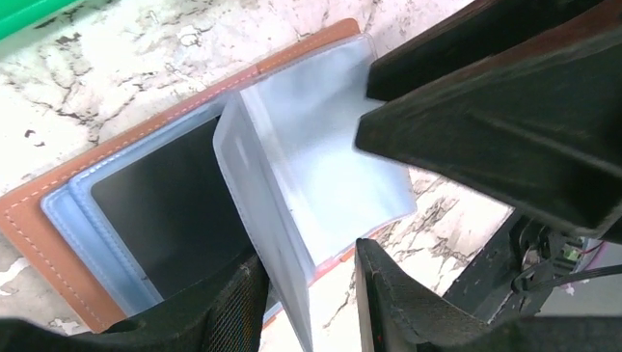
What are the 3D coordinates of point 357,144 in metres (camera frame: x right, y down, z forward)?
(0.015, -0.010, 0.137)

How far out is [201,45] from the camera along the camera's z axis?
0.520ft

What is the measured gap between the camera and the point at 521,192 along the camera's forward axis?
0.13 m

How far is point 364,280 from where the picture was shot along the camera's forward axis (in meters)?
0.12

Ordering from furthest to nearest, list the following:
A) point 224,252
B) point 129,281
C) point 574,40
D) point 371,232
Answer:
point 371,232 > point 224,252 > point 129,281 > point 574,40

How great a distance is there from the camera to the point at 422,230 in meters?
0.26

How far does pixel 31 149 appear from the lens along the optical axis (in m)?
0.13

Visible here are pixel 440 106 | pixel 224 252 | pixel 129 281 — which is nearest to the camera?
pixel 440 106

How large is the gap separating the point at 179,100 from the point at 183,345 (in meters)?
0.11

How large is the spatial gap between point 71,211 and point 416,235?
187 mm

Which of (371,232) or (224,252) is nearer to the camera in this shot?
(224,252)

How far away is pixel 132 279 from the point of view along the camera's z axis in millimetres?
144

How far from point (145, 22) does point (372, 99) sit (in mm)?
88

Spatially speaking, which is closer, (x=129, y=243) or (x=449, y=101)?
(x=449, y=101)

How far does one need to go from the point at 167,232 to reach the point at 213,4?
0.09 meters

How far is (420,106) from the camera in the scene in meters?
0.12

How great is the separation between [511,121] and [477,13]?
46 mm

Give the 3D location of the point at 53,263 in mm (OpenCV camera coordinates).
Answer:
(-80, 27, 132)

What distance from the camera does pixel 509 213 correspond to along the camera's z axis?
325 mm

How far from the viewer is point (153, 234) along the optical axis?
0.481ft

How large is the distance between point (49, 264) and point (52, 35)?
7.0 cm

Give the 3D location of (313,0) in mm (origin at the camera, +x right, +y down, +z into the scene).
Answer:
(2, -76, 186)

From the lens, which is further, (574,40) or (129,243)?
(129,243)
